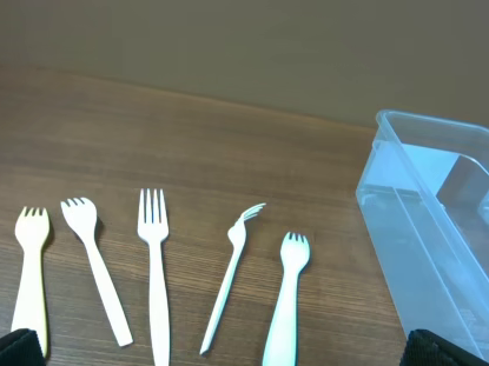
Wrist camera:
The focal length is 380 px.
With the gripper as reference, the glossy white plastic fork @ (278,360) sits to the right.
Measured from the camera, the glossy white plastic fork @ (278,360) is two hundred fifty-nine millimetres away.
